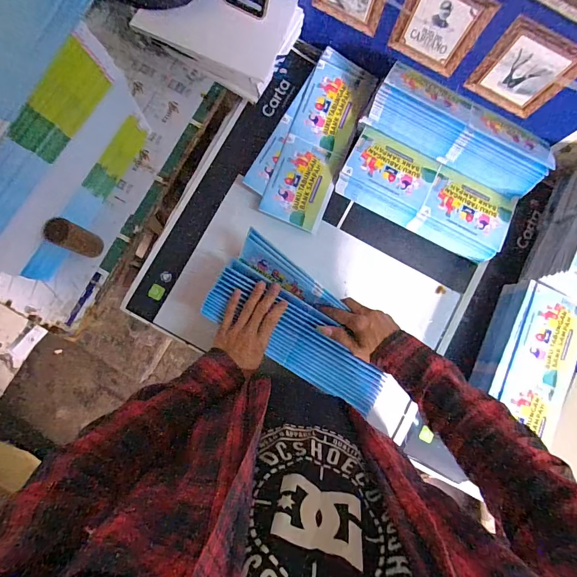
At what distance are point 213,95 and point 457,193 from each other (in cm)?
49.0

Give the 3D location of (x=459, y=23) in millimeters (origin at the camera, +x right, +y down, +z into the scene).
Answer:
(254, -395, 533)

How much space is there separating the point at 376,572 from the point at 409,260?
0.542 m

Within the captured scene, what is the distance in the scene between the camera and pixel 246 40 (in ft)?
2.032

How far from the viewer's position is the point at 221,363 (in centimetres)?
51.2

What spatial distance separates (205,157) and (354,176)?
0.937 ft

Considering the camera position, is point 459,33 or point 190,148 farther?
point 190,148

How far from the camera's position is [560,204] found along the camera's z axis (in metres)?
0.661

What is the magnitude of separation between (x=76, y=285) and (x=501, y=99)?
0.801m

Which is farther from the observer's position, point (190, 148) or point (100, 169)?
point (190, 148)

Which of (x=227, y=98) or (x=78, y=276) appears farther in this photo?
(x=227, y=98)

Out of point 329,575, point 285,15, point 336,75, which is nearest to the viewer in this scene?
point 329,575

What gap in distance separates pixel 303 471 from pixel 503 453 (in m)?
0.234

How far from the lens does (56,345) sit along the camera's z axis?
1458mm

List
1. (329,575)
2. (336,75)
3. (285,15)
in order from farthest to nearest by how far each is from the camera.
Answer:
1. (336,75)
2. (285,15)
3. (329,575)

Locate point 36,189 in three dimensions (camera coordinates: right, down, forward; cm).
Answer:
(-34.5, -13.5, 48.7)

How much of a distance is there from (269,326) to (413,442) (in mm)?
369

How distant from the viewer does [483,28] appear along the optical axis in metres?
0.523

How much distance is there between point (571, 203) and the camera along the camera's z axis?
24.62 inches

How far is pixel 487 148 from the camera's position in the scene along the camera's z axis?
60.5 centimetres

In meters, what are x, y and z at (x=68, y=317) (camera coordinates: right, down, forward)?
(-0.382, 0.051, 0.621)

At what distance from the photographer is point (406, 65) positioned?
2.102 ft

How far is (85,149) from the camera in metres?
0.531
